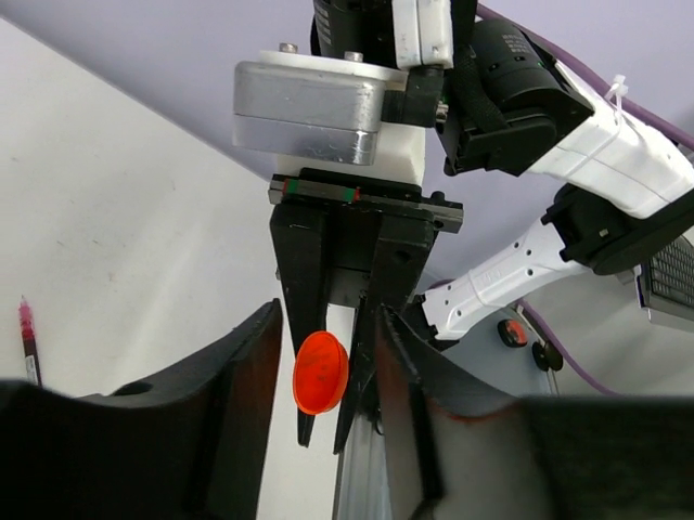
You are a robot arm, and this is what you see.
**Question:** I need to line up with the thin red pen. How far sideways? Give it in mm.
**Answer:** 311 mm to the left

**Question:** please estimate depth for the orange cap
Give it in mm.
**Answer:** 141 mm

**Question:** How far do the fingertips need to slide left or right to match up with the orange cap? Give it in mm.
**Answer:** 2 mm to the left

